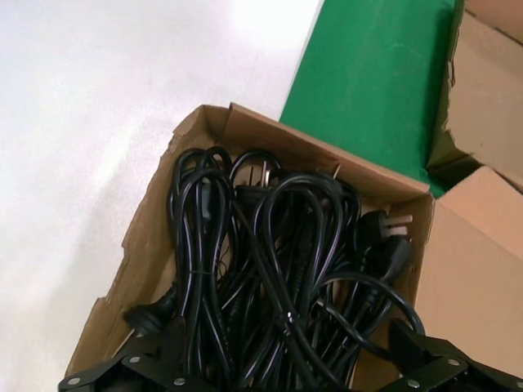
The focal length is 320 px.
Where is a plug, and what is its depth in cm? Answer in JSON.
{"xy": [374, 228], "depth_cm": 26.5}
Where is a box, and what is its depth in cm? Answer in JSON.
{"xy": [237, 128], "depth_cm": 25.4}
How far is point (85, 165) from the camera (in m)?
0.255
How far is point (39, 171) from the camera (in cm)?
24.5
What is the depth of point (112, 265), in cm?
24.4
